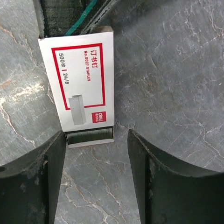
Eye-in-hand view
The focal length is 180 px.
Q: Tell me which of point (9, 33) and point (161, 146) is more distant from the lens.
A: point (161, 146)
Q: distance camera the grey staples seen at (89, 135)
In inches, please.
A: 5.6 inches
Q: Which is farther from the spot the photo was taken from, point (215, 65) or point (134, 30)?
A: point (215, 65)
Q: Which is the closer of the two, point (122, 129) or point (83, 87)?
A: point (83, 87)
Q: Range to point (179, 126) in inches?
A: 6.6 inches
